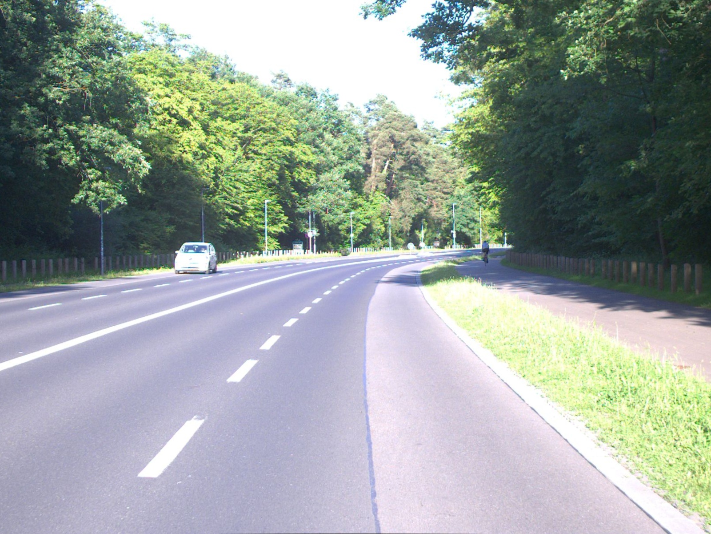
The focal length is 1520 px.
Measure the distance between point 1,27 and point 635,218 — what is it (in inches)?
1046

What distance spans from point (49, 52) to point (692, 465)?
5439cm

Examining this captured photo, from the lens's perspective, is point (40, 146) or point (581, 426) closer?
point (581, 426)

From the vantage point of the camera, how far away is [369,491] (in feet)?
30.7

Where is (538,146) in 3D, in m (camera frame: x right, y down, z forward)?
(7.91, -5.16, 65.79)

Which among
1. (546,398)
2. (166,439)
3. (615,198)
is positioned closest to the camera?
(166,439)

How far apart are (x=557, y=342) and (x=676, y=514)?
13128 millimetres

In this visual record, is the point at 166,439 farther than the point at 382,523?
Yes

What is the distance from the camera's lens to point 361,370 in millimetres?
17780

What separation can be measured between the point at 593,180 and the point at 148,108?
20.4m

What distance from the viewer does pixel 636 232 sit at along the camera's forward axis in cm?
5636

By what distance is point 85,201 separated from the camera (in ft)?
234

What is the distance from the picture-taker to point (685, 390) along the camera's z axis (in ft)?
45.5

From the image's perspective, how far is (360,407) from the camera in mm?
13946

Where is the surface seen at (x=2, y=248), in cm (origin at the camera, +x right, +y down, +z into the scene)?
(-1543, -77, 6648)

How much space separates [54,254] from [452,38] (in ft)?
117

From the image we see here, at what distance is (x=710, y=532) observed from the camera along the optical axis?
8199mm

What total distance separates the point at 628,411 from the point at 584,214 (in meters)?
52.5

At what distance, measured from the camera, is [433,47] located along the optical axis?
38227 millimetres

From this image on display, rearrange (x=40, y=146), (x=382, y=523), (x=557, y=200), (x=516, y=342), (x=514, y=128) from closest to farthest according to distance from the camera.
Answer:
(x=382, y=523)
(x=516, y=342)
(x=40, y=146)
(x=557, y=200)
(x=514, y=128)

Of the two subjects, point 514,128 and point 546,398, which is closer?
point 546,398

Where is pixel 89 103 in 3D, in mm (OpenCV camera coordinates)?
(-12376, -7551, 70568)

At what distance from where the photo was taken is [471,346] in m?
22.3
